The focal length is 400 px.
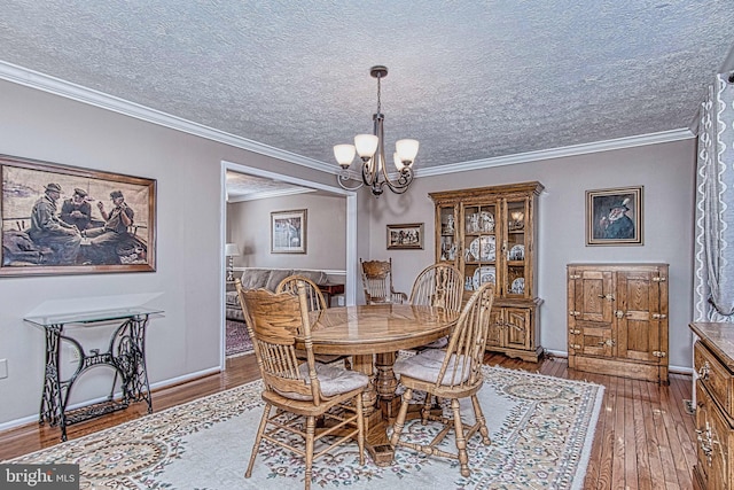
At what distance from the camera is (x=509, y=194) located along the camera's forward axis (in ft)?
14.7

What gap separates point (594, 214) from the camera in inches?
172

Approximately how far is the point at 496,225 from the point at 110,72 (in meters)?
3.83

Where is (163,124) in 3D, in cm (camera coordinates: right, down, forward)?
(-177, -105, 349)

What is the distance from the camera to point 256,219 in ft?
26.2

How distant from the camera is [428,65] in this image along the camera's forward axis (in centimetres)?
254

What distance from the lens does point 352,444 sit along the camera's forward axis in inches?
95.3

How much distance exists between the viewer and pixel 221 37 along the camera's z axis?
221cm

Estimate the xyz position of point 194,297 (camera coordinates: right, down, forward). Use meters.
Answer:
(-1.62, 0.49, 3.76)

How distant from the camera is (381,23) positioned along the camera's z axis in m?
2.07

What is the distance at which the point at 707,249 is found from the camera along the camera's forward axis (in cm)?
275

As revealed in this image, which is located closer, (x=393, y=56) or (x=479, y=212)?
(x=393, y=56)

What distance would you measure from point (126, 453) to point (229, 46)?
243cm

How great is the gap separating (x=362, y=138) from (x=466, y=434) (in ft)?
6.10

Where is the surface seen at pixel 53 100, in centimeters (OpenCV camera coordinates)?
(-222, -102, 284)

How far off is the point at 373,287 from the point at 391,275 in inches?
29.3

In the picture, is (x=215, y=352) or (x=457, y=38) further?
(x=215, y=352)

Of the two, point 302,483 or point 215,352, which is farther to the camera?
point 215,352

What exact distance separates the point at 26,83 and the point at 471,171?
174 inches

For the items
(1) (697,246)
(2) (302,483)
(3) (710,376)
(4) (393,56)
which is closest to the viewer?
(3) (710,376)

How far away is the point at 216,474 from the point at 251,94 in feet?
8.15

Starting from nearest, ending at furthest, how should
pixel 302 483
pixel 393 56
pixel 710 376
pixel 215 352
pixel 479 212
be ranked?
pixel 710 376, pixel 302 483, pixel 393 56, pixel 215 352, pixel 479 212

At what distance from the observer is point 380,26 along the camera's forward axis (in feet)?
6.89
